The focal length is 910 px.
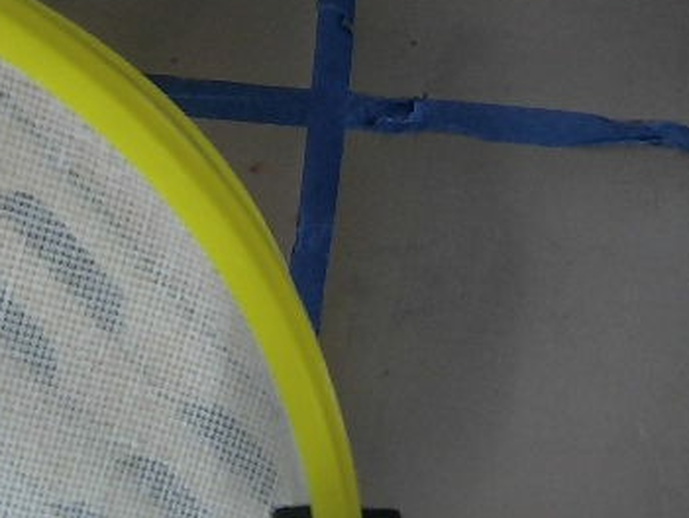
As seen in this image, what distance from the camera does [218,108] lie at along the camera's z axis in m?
0.23

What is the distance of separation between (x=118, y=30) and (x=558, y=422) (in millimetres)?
165

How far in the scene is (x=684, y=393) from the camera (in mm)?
276

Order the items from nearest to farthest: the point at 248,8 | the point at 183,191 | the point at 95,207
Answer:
the point at 183,191 → the point at 95,207 → the point at 248,8

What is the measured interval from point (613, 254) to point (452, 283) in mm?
46

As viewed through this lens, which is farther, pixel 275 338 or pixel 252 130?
pixel 252 130

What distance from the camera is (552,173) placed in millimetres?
254

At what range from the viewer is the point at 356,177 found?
9.66 inches

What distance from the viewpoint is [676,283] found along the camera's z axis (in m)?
0.27

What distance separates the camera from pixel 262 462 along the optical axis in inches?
5.94

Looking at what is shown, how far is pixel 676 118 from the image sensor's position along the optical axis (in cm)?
25.7

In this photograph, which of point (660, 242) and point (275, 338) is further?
point (660, 242)

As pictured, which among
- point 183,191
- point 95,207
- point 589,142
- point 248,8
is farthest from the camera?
point 589,142

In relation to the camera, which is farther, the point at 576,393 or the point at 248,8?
the point at 576,393

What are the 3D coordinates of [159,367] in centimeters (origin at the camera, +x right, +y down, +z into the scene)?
(-3.0, 1.8, 14.8)

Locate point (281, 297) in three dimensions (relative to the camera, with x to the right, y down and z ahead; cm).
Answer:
(-0.9, 0.5, 12.6)

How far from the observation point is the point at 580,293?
26.3cm

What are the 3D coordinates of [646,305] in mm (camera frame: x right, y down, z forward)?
(85, 13, 267)

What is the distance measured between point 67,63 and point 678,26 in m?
0.19

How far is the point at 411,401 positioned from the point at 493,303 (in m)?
0.04

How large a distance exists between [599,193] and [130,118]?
0.564 feet

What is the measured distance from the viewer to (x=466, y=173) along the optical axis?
250 mm

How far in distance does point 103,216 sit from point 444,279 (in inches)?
5.25
